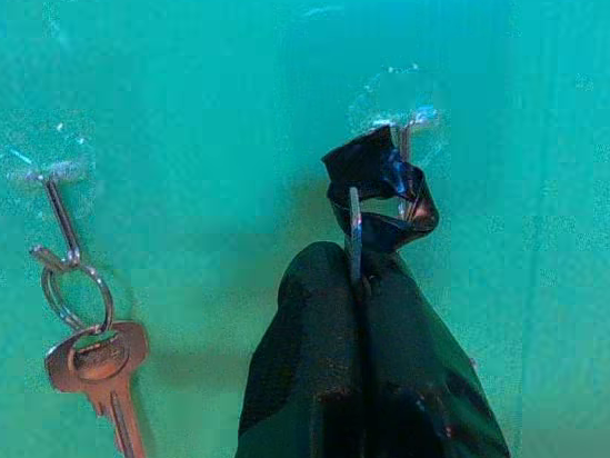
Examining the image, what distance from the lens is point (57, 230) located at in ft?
0.40

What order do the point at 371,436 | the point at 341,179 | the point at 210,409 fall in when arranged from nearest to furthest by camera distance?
the point at 371,436
the point at 341,179
the point at 210,409

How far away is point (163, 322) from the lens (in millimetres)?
134

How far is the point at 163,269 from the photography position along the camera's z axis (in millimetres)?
128

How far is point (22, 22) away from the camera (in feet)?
0.35

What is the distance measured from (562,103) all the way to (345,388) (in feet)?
0.30

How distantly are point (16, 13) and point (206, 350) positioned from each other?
99 millimetres

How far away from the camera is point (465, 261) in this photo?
12.6 cm

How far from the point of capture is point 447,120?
0.367 feet

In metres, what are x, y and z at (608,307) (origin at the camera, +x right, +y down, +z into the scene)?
(0.090, 0.023, 0.132)

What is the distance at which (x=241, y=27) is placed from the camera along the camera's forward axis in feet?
0.34

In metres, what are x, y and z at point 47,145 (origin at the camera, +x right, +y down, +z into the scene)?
(-0.066, -0.021, 0.116)

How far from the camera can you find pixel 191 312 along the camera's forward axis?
0.436ft

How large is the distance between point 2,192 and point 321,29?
0.302 feet

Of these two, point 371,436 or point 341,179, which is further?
point 341,179

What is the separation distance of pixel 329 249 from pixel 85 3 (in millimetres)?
80

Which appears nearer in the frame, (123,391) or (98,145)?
(98,145)

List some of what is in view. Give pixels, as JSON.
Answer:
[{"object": "key ring", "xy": [353, 239]}, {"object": "clear adhesive hook", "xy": [402, 138]}]
